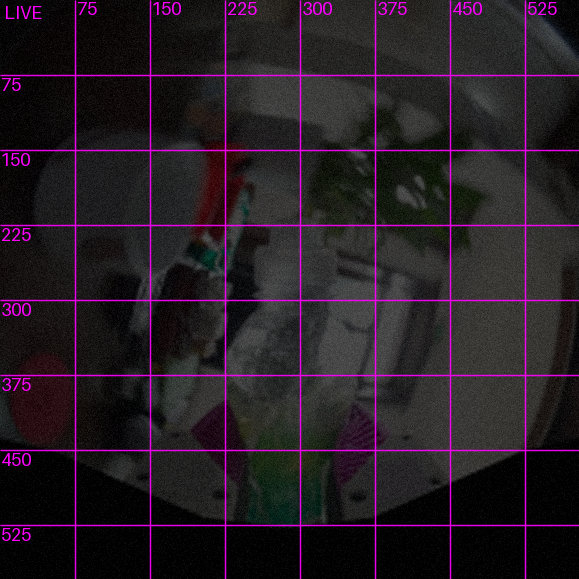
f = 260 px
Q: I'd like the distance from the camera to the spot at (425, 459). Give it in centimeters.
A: 7.0 cm from the camera.
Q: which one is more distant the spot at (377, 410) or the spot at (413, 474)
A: Farther: the spot at (377, 410)
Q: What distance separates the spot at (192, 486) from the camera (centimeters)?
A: Depth: 6.0 cm.
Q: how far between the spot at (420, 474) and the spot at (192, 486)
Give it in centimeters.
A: I'd say 7.4 cm.
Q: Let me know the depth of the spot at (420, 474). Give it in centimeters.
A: Around 6.3 cm.
